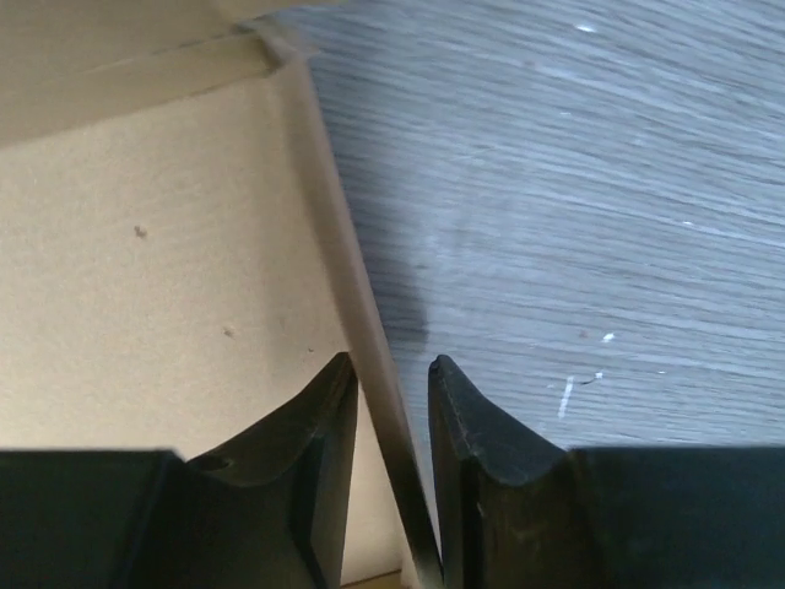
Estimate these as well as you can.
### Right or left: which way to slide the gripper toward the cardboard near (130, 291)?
left

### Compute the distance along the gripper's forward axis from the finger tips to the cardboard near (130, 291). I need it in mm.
10

